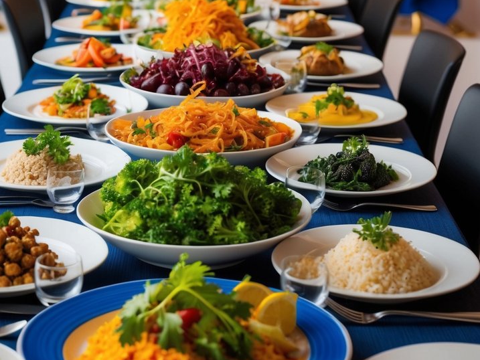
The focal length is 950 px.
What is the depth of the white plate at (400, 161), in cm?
194.5
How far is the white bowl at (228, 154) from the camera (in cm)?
186.6
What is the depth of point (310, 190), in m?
1.641
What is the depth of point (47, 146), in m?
1.863
